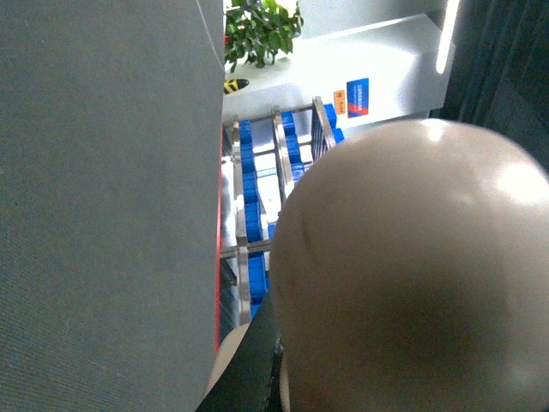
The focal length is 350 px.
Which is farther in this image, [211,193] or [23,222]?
[211,193]

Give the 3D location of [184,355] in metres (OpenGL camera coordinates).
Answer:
(-0.136, -0.196, -0.474)

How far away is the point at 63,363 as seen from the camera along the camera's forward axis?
0.264 metres

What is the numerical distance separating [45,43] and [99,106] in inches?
3.12

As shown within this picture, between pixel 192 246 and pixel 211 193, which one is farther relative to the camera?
pixel 211 193

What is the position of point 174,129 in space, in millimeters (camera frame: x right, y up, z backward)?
(-200, 157, -635)

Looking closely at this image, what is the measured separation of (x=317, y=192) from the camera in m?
0.066

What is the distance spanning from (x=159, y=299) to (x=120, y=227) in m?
0.113

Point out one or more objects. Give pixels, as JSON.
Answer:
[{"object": "shelf", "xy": [258, 207]}]

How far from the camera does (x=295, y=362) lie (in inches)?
2.66

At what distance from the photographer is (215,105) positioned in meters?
1.013

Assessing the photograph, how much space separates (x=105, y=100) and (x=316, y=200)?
1.399 ft

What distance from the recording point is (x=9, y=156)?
25.5cm

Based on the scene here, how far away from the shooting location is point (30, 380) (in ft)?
0.768

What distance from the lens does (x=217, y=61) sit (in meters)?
1.180

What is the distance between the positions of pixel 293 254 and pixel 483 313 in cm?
3.3

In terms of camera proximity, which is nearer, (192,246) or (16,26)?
(16,26)

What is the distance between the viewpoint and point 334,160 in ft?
0.220
